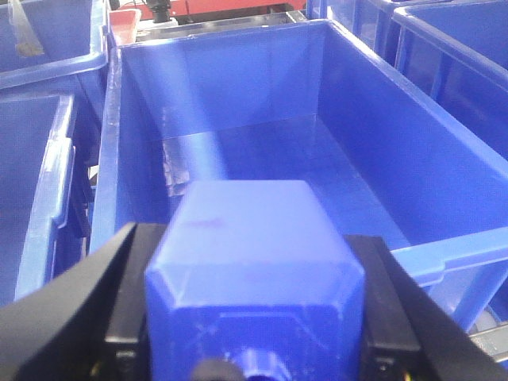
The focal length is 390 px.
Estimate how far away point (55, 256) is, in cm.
30.6
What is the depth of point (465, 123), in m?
0.55
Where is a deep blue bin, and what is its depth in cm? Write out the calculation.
Pixel: (255, 279)
Endpoints: (146, 280), (363, 280)
Span in pixels = 363 − 146 = 217 px
Actual span ≈ 4.0 cm
Distance from the camera = focal length × actual span / span in pixels = 390 × 4.0 / 217 = 7.2 cm
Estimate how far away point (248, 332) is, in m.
0.07
